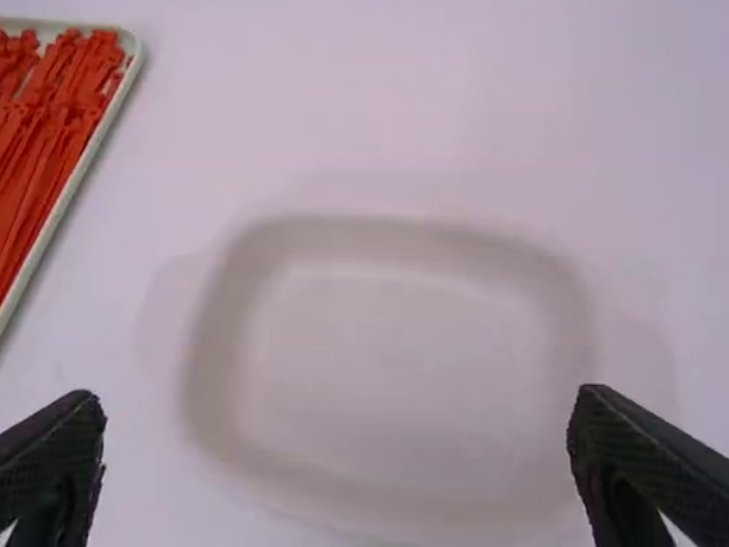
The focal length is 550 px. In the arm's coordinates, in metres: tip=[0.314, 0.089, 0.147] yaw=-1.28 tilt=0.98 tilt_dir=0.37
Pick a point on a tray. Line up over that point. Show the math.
Tray: pixel (46, 28)
Going straight down, the gripper lands at: (390, 488)
Offset right in the picture ≈ -0.254 m
Offset up in the picture ≈ 0.331 m
Picture right, in the arm's axes = (cos(yaw), sin(yaw)) = (cos(-1.28), sin(-1.28)) = (0.287, -0.958)
Picture up, in the arm's axes = (-sin(yaw), cos(yaw)) = (0.958, 0.287)
Move = offset right · picture right + offset up · picture up = -0.254 · (0.287, -0.958) + 0.331 · (0.958, 0.287) = (0.244, 0.338) m
Target = tip + move = (0.314, 0.089) + (0.244, 0.338) = (0.558, 0.427) m
Distance to move = √(0.244² + 0.338²) = 0.417 m
Lined up before moving (within 0.02 m)? 0.417 ≥ 0.02, so no
